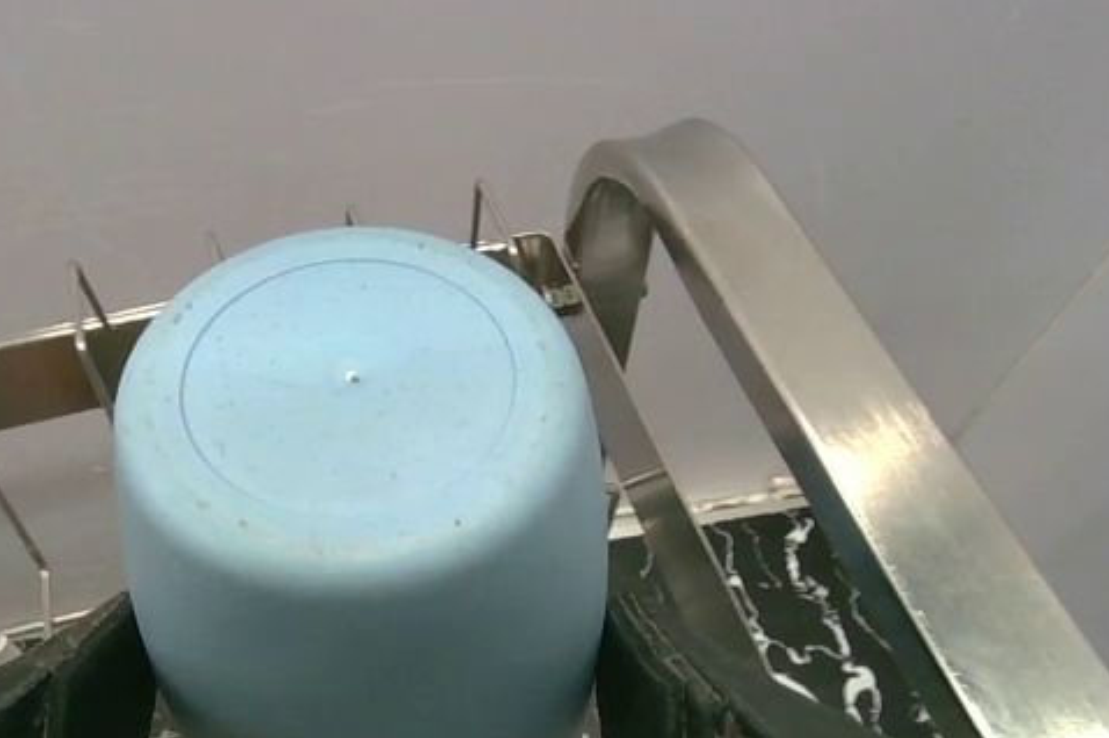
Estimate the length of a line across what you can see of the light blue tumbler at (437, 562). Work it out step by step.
True size ≈ 6.0 cm
Edge pixels: (132, 593), (603, 546)
Size in pixels = √((603 - 132)² + (593 - 546)²) = 473 px
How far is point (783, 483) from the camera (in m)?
0.613
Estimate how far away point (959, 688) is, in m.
0.112
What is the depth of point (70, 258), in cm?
37.1
